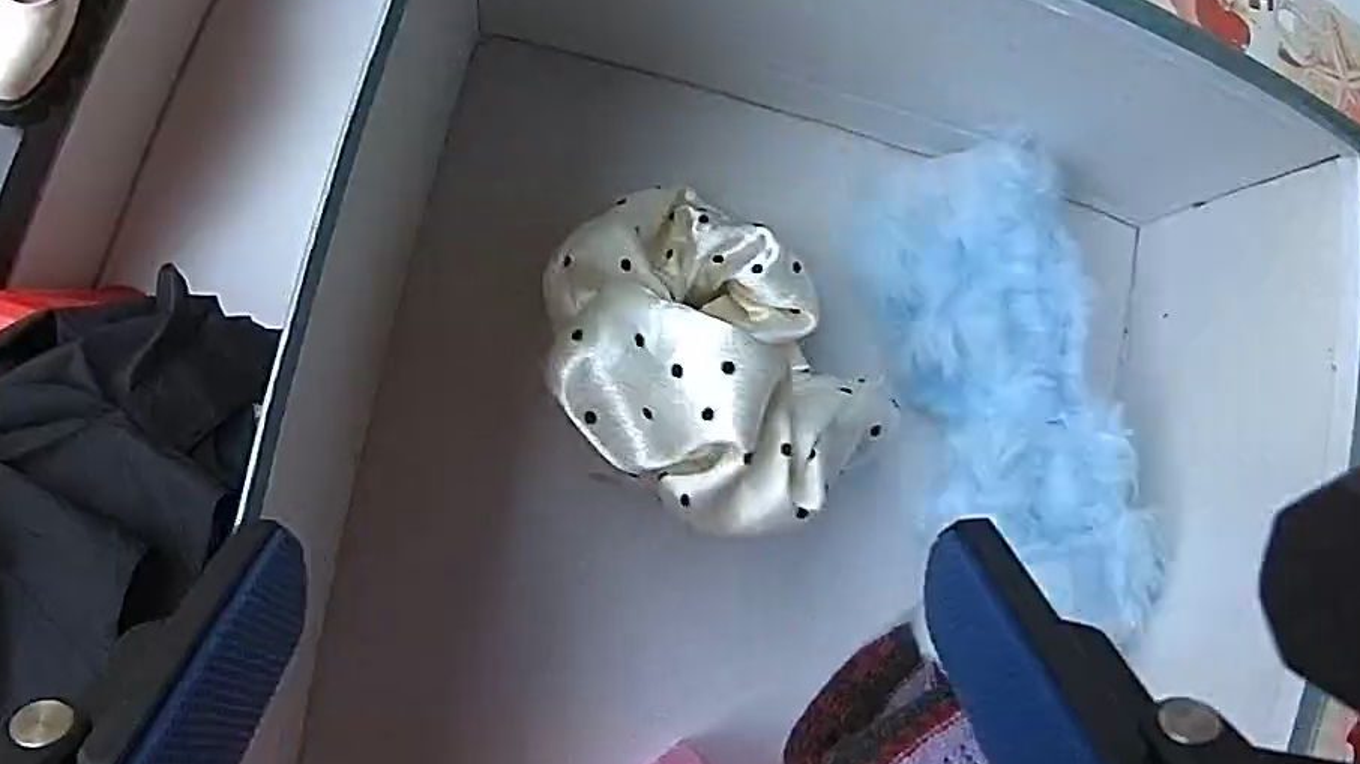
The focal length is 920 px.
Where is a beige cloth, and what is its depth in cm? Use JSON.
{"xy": [682, 311], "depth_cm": 16.9}
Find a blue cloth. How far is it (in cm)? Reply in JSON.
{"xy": [965, 257], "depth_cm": 19.4}
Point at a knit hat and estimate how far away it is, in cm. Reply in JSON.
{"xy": [881, 751], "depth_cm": 17.8}
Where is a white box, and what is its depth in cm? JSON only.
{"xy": [623, 6], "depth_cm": 20.0}
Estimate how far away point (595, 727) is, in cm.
21.1
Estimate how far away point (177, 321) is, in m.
0.430
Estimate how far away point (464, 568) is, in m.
0.213
